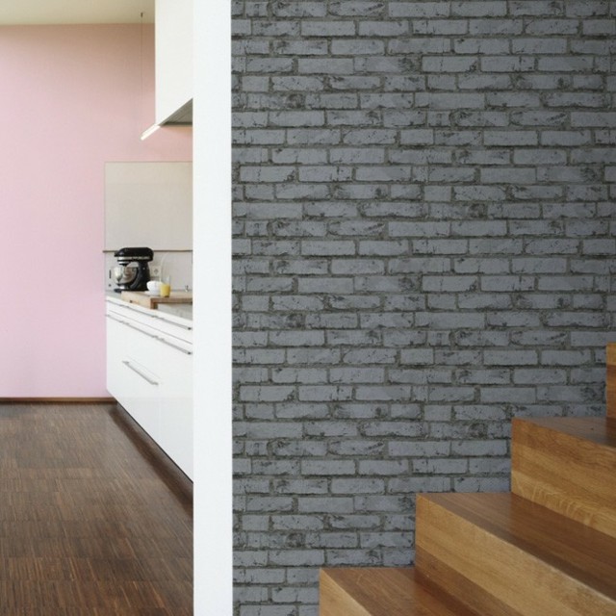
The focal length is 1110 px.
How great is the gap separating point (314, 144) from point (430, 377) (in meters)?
0.74

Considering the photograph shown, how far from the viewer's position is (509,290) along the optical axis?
3.17 metres

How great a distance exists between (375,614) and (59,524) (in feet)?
9.57

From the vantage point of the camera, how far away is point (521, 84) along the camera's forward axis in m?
3.14

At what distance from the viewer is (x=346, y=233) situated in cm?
314

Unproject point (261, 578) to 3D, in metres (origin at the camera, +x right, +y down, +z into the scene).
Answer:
(-0.13, 0.77, 3.16)

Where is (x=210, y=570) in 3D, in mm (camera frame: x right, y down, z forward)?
(-297, 797, 3377)

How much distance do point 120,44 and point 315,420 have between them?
280 inches

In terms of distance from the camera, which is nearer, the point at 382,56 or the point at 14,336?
the point at 382,56

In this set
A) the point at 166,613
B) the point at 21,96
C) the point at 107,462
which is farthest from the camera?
the point at 21,96

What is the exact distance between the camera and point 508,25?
3135 millimetres

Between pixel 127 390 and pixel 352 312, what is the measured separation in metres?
5.47

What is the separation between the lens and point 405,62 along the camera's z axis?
3.12m

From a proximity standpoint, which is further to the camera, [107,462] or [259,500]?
[107,462]

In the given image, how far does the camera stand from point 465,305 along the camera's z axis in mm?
3160

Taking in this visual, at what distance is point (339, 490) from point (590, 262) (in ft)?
3.17

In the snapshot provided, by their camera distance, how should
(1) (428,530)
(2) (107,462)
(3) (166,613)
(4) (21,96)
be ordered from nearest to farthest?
(1) (428,530), (3) (166,613), (2) (107,462), (4) (21,96)

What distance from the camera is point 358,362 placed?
124 inches

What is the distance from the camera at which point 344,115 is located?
3121 millimetres

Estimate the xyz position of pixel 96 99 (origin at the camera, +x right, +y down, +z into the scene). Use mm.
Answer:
(-1822, -1797, 9586)

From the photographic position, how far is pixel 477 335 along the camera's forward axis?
3.17m

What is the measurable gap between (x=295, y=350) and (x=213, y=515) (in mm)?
598

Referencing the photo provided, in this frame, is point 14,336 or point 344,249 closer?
point 344,249
